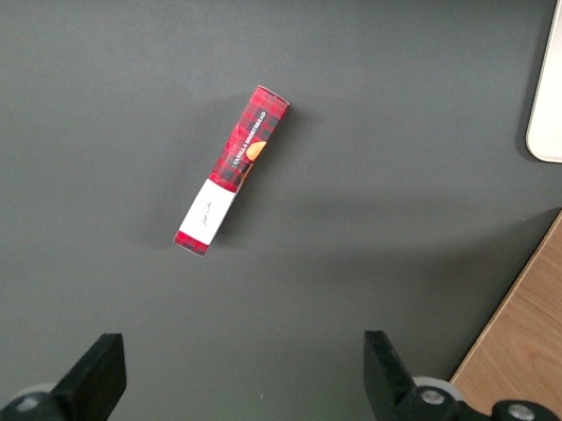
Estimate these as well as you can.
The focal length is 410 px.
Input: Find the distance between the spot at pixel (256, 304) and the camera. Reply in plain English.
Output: The camera's distance to the spot at pixel (256, 304) comes out to 23.7 inches.
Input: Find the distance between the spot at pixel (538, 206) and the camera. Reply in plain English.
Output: The camera's distance to the spot at pixel (538, 206) comes out to 22.4 inches.
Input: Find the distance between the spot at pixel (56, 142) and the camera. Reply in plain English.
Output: The camera's distance to the spot at pixel (56, 142) comes out to 20.7 inches.
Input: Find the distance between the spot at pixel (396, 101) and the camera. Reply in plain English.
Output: The camera's distance to the spot at pixel (396, 101) comes out to 20.6 inches.
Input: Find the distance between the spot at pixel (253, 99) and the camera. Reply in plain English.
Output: The camera's distance to the spot at pixel (253, 99) comes out to 18.2 inches.
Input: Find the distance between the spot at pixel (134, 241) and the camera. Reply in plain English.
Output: The camera's distance to the spot at pixel (134, 241) comes out to 22.3 inches.
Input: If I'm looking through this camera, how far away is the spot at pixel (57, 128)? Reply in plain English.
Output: Seen from the camera, the spot at pixel (57, 128) lies at a depth of 20.5 inches.
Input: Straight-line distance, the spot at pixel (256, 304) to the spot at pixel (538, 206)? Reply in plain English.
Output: Going straight from the spot at pixel (256, 304) to the spot at pixel (538, 206) covers 16.4 inches.
